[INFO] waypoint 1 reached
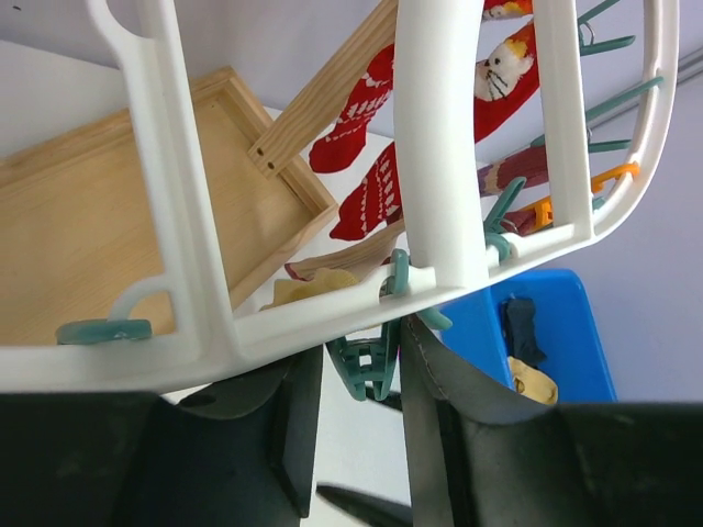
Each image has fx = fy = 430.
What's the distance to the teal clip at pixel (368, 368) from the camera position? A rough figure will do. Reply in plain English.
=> Its depth is about 14cm.
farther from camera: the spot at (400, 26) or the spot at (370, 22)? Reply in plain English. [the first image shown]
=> The spot at (370, 22) is more distant.
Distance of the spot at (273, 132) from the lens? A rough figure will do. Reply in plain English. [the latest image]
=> That's 53cm.
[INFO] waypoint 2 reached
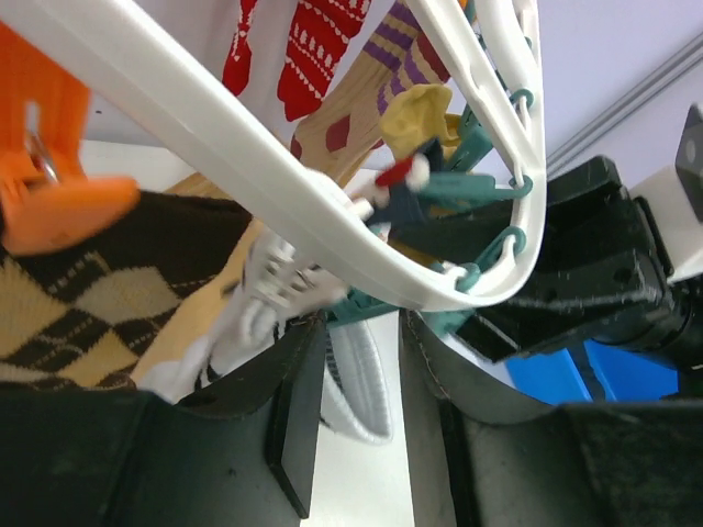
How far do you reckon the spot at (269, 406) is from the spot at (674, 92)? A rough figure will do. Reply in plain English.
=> 97cm
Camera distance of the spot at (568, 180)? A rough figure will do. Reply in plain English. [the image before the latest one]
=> Looks like 17cm.
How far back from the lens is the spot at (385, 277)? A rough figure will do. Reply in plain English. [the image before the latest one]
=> About 12cm.
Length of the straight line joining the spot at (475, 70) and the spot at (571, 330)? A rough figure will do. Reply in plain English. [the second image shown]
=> ~13cm
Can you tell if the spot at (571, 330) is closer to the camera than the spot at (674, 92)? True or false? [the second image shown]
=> true
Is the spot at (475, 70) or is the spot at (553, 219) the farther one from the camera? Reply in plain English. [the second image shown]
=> Looks like the spot at (553, 219).
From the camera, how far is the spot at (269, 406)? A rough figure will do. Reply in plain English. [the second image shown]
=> Around 7cm.
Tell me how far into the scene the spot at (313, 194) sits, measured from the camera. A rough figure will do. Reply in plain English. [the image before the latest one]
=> Depth: 58cm.
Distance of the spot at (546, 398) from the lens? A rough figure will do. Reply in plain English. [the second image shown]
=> I'd say 63cm.
